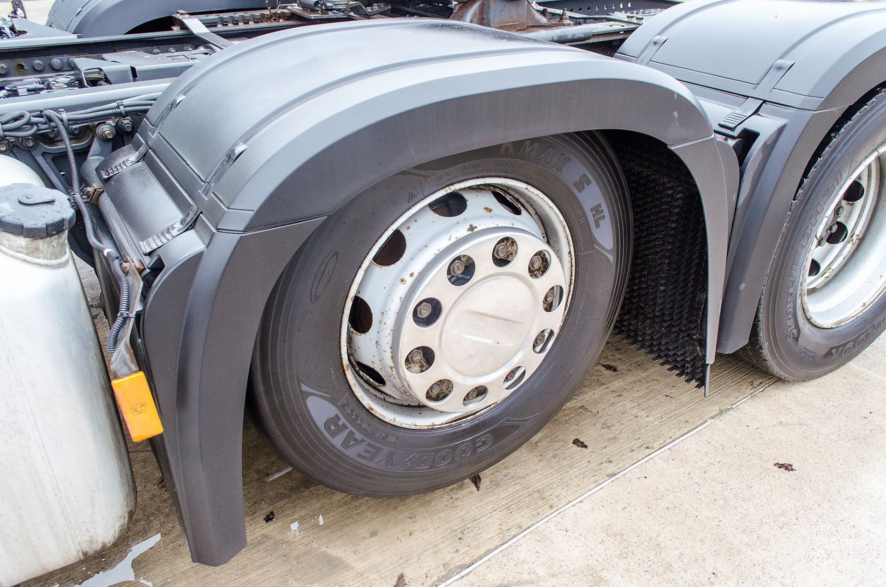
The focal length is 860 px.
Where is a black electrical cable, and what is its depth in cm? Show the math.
Position in the image: (92, 234)
Edges: (51, 110), (115, 349)
Size in pixels = sqrt((115 - 51)^2 + (349 - 110)^2) = 247 px
Actual size ≈ 50.4 cm
Depth = focal length * actual size / size in pixels = 860 * 50.4 / 247 = 175.5 cm
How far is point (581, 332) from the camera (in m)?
2.367
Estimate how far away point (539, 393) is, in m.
2.371
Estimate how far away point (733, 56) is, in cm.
246.1
